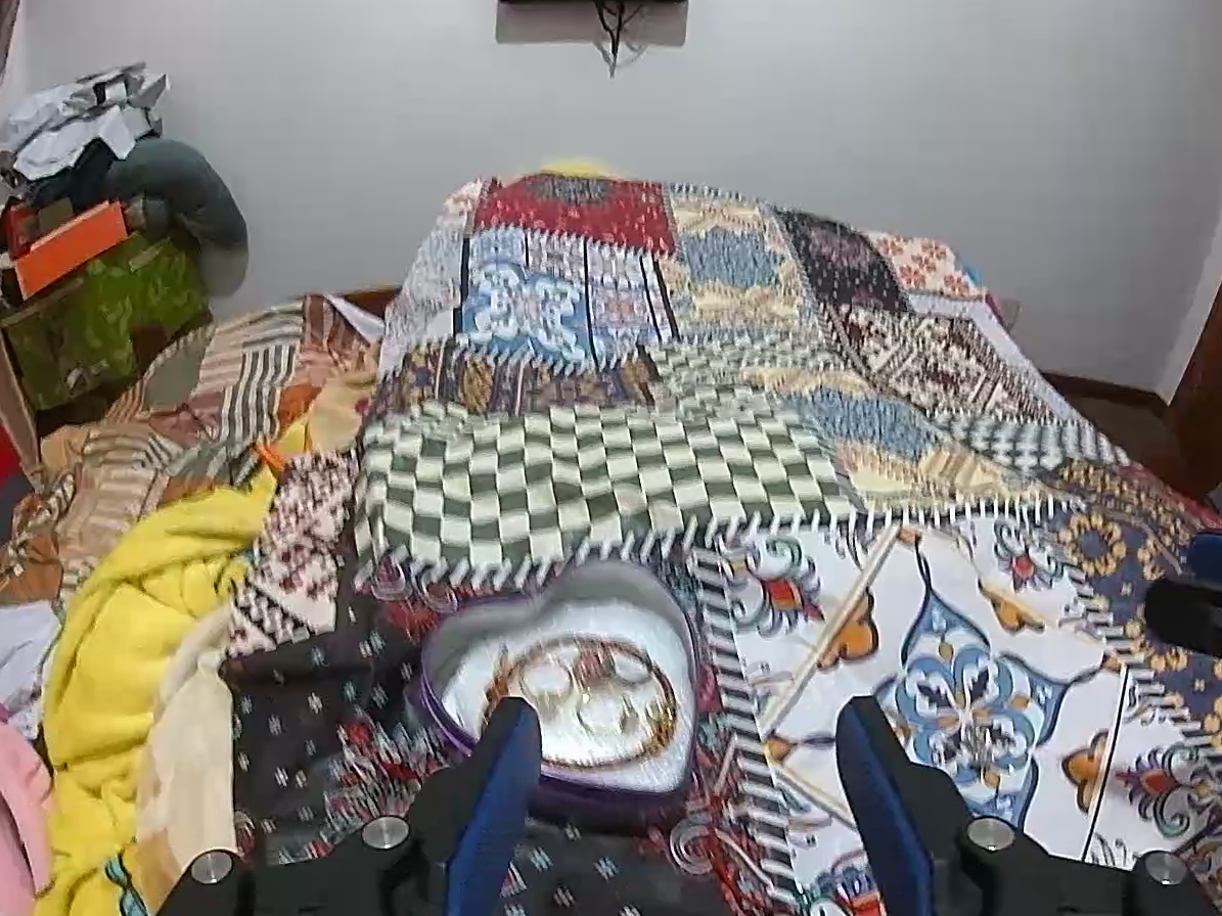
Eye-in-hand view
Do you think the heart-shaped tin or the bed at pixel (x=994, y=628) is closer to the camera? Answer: The heart-shaped tin.
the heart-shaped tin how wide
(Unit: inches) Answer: 3.8 inches.
